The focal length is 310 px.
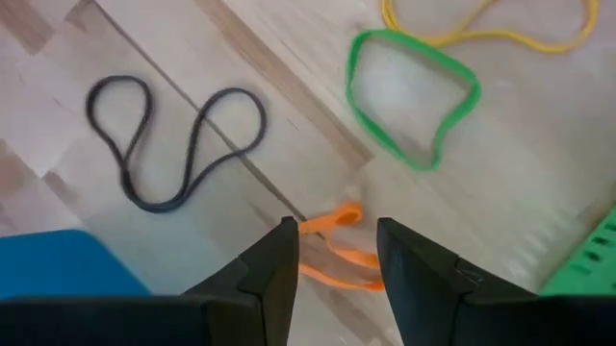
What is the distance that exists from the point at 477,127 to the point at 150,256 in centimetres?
16.9

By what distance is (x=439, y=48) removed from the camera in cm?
13.5

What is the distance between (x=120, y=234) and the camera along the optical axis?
15.9 cm

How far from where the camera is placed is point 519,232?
0.139 m

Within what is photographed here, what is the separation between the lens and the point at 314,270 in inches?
5.84

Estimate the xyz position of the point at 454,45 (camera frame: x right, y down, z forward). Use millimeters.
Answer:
(63, -57, 135)

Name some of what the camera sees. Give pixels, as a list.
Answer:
- dark band [190, 150]
- green band [414, 96]
- folded orange rubber band [331, 252]

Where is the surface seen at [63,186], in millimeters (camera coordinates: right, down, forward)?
(-129, 6, 160)

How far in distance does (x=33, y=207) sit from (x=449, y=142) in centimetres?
21.2

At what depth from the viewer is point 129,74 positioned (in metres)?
0.151

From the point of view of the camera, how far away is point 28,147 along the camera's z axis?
0.526 ft

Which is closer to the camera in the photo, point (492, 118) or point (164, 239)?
point (492, 118)

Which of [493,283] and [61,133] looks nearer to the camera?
[493,283]

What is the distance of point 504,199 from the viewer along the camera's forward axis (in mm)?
138

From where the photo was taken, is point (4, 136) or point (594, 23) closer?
point (594, 23)

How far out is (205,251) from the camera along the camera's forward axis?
0.155 metres

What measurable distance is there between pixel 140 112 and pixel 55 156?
5.3 cm

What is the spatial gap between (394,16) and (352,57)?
25mm
